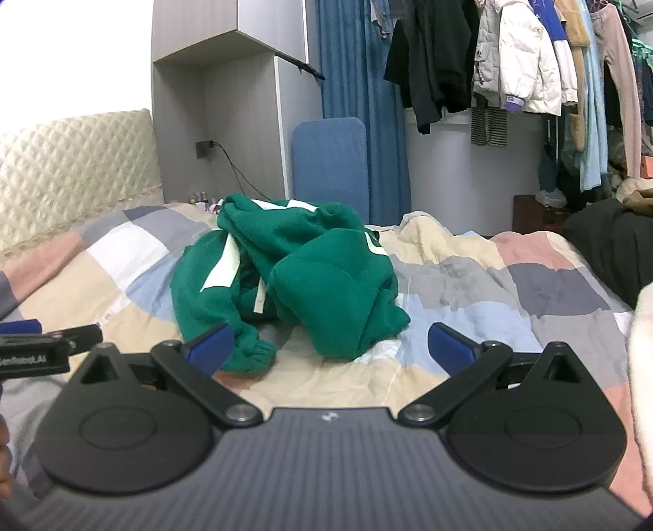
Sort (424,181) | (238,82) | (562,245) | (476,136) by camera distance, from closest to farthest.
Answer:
(562,245), (238,82), (476,136), (424,181)

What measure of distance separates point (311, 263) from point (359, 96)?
2.316 metres

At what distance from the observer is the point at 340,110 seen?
7.623 ft

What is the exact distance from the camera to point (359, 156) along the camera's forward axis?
1490mm

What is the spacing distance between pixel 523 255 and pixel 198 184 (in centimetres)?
152.2

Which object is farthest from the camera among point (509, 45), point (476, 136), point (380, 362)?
point (476, 136)

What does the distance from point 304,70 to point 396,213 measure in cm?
127.6

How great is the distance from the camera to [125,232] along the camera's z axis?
663mm

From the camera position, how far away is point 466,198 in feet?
8.134

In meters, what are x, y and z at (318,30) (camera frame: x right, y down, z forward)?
(-0.109, -1.895, 2.022)

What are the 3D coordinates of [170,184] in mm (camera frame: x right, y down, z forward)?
(-764, -350, 1282)

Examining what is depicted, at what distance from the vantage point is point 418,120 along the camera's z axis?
4.511ft

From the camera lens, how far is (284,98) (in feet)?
4.784

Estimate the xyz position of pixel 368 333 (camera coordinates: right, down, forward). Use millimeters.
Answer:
(49, 100, 391)

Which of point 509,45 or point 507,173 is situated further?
point 507,173

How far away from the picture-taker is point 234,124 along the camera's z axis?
1.492m

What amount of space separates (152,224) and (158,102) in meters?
0.835

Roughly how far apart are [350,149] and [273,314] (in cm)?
122.9

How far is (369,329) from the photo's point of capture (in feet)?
1.285

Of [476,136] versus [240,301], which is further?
[476,136]

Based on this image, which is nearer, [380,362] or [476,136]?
[380,362]

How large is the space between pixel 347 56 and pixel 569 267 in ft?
7.831

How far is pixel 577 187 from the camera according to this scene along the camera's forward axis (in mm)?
1596
